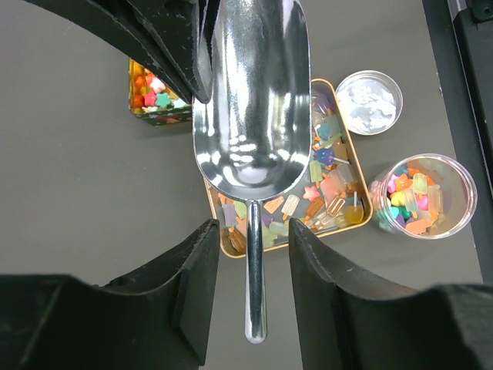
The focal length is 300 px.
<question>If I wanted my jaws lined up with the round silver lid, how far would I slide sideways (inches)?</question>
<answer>Right 6.1 inches</answer>
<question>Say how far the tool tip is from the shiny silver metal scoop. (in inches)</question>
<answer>2.5 inches</answer>
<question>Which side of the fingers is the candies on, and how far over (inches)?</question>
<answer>Right 4.1 inches</answer>
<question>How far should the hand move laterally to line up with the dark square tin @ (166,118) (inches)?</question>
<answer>Left 4.8 inches</answer>
